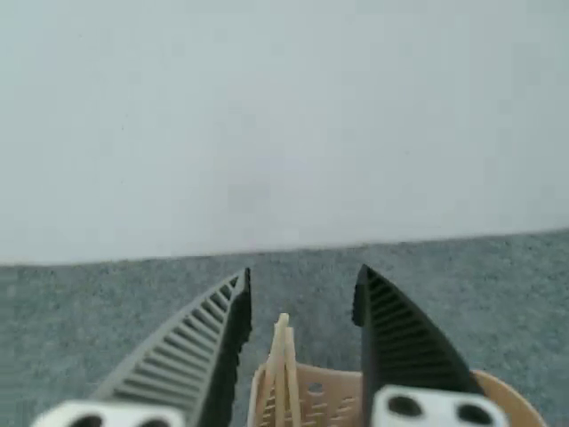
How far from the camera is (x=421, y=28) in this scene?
0.346m

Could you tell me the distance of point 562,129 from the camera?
0.476 m

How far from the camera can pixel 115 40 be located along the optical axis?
0.294 meters

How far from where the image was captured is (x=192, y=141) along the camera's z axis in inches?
14.35

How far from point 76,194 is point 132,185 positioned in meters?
0.051

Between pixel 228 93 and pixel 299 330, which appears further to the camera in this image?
pixel 299 330

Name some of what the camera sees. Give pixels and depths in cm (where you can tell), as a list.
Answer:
- white wall [284,115]: 37.0 cm
- standing chopsticks [282,368]

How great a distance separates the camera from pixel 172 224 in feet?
1.398

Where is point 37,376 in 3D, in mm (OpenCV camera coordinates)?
(-210, 139, 344)

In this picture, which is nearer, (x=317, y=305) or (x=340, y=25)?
(x=340, y=25)

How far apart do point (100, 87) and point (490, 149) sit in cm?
41.3

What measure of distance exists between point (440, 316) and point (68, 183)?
416mm

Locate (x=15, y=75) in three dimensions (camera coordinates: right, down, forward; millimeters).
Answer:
(-195, -101, 292)

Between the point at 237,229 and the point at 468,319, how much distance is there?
28.8cm

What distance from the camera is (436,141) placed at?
440mm

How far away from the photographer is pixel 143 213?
0.406 metres

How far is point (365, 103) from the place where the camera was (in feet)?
1.260

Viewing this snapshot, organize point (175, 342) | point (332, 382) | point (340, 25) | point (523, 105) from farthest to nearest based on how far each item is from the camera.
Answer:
point (523, 105), point (340, 25), point (332, 382), point (175, 342)
